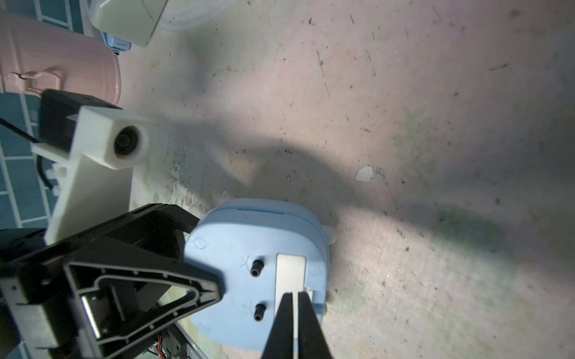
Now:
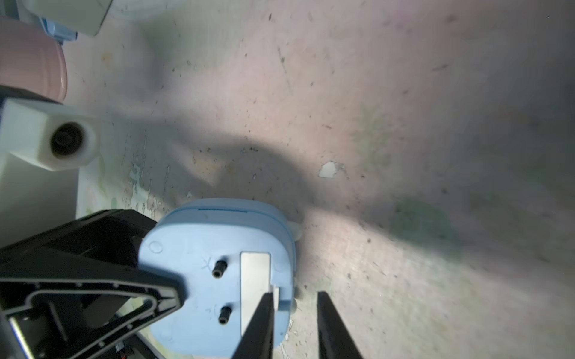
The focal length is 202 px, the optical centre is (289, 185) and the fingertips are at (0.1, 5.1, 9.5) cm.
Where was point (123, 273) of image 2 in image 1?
[172, 265]
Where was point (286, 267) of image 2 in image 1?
[321, 272]
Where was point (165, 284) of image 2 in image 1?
[207, 278]
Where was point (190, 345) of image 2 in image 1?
[226, 336]
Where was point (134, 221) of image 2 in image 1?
[179, 216]
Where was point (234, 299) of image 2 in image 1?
[268, 297]
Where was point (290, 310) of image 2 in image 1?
[322, 313]
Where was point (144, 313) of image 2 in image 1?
[187, 303]
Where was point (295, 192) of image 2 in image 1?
[329, 195]
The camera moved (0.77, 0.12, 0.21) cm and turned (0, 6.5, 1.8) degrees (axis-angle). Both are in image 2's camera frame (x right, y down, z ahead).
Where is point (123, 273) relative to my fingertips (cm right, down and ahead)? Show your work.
Same point in image 1: (172, 265)
Lens distortion: small
Without the rotation = (172, 265) rotated by (0, -6.5, -1.8) degrees = (142, 275)
Shift in x = 142 - 123 = 19 px
Pixels from centre = 142 - 289 = -147 px
Depth = (focal length · move right - pixels from centre · move ahead) / shift = (202 · 0.77 - (-147) · 0.21) / 19 = (155.54 - (-30.87)) / 19 = 186.41 / 19 = 9.8 cm
Right of the camera ≈ -8.1 cm
Down from the camera ≈ 4.0 cm
From the fingertips = (right, down, depth) - fingertips = (-8.1, 4.0, 9.8) - (0.1, 5.1, 9.5) = (-8.2, -1.1, 0.3) cm
Is that point where the fingertips would close? no
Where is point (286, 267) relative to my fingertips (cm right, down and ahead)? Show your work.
Same point in image 1: (321, 272)
Lens distortion: small
Without the rotation = (321, 272) rotated by (0, -6.5, -1.8) degrees = (301, 270)
Shift in x = 301 - 286 = 15 px
Pixels from centre = 301 - 289 = 12 px
Depth = (focal length · move right - pixels from centre · move ahead) / shift = (202 · 0.77 - 12 · 0.21) / 15 = (155.54 - 2.52) / 15 = 153.02 / 15 = 10.2 cm
Right of the camera ≈ -0.2 cm
Down from the camera ≈ 3.9 cm
From the fingertips = (right, down, depth) - fingertips = (-0.2, 3.9, 10.2) - (0.1, 5.1, 9.5) = (-0.3, -1.2, 0.7) cm
Is that point where the fingertips would close? maybe
